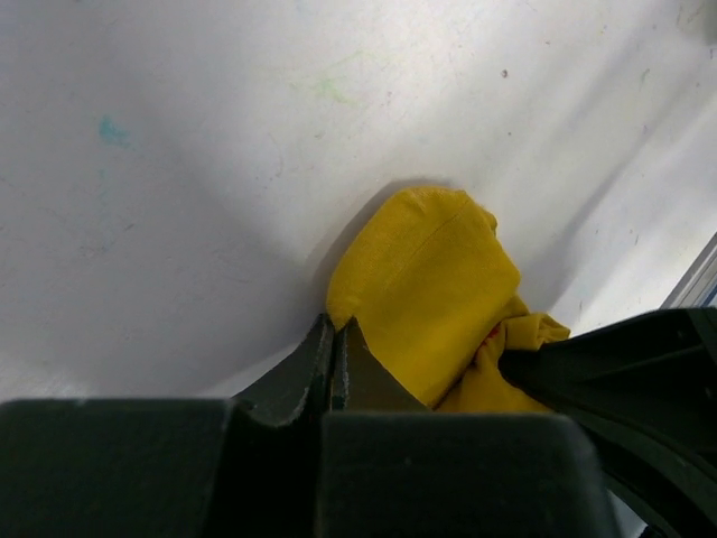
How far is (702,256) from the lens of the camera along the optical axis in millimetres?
361

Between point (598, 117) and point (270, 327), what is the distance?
176 millimetres

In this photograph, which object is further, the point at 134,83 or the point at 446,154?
the point at 446,154

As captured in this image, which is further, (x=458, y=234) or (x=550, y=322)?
(x=550, y=322)

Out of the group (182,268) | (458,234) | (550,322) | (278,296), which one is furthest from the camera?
(550,322)

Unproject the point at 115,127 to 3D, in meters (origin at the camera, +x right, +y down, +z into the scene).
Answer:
(-0.053, -0.032, 0.095)

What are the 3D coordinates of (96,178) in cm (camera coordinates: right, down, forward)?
(-5.8, -2.1, 9.7)

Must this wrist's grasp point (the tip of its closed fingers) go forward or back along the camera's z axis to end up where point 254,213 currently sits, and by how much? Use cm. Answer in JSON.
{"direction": "back", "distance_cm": 2.7}

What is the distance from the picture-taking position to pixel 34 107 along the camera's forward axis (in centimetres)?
8.6

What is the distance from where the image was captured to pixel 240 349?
13.6cm

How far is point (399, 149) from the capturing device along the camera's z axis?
142 millimetres

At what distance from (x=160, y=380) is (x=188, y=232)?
0.147 feet

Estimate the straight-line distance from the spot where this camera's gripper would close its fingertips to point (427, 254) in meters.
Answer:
0.039

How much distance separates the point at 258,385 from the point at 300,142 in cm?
6.8

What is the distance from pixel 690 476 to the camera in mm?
131

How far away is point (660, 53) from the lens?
0.686ft

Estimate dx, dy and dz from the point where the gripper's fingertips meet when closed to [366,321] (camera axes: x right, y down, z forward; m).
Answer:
(0.009, -0.001, -0.001)

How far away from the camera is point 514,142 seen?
174mm

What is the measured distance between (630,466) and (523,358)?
56mm

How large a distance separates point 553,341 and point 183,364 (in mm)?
163

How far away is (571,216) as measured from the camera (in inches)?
8.66

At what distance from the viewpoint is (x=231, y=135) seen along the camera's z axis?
0.362ft

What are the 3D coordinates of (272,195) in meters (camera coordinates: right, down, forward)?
(-0.024, -0.021, 0.123)

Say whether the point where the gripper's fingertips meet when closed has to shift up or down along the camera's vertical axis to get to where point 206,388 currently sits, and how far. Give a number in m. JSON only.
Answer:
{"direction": "down", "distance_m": 0.018}

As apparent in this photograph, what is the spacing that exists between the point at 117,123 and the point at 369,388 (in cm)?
7.8

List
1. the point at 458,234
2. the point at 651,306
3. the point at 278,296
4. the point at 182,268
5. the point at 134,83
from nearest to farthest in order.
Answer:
the point at 134,83 → the point at 182,268 → the point at 278,296 → the point at 458,234 → the point at 651,306

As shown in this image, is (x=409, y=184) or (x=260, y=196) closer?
(x=260, y=196)
